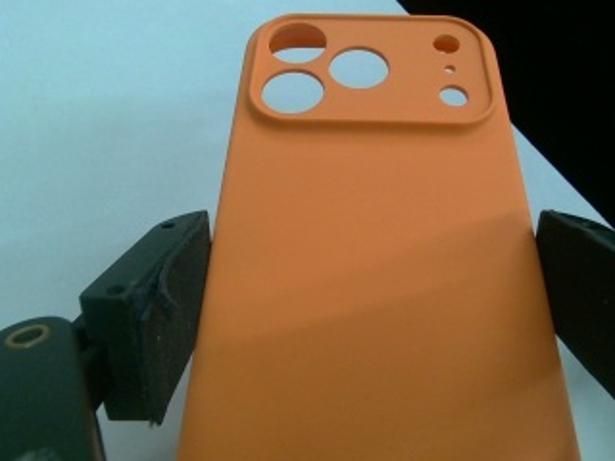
For this image, determine the depth of the orange phone case at pixel (x=373, y=279). I need it in cm. Leave out the unit. Answer: 8.4
Order the point at (x=398, y=118) and the point at (x=45, y=373) by distance to the camera: which is closest? Answer: point at (x=45, y=373)
Is the point at (x=89, y=204) further back in the scene than the point at (x=333, y=189)? Reply YES or NO. Answer: YES.
Need depth of the point at (x=108, y=356) from the camera. I need it in cm. Leave out the unit. Answer: 6.6
Which sits in front relative to the camera, the point at (x=452, y=193) or the point at (x=110, y=302)? Answer: point at (x=110, y=302)
